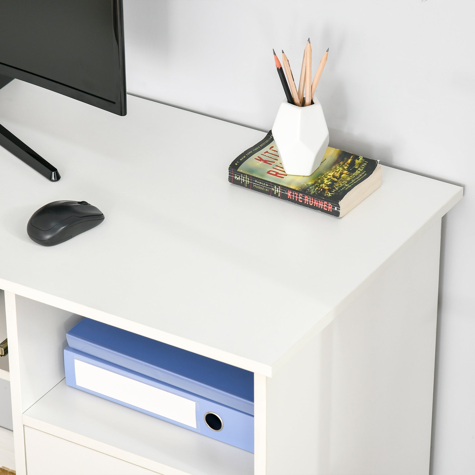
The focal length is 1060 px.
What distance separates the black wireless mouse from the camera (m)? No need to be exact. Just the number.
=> 1.3
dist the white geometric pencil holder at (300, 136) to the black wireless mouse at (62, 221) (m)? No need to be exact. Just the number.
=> 0.3
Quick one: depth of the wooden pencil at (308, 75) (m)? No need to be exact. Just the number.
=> 1.4
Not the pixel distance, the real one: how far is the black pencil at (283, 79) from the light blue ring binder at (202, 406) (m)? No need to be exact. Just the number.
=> 0.5
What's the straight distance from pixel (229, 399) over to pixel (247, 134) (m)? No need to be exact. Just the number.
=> 0.5
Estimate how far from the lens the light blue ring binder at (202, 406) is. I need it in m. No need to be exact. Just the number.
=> 1.3
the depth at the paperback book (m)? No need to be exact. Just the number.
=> 1.4
